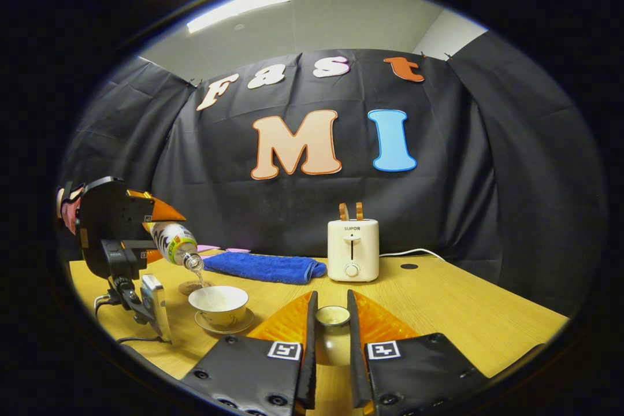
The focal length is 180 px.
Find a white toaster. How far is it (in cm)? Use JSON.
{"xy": [352, 234], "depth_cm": 42.8}
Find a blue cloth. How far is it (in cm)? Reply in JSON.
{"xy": [293, 270], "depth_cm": 46.4}
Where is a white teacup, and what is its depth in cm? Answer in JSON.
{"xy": [218, 301], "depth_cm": 20.3}
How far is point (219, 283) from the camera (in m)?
0.39
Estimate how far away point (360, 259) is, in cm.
42.1
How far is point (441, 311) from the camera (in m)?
0.23
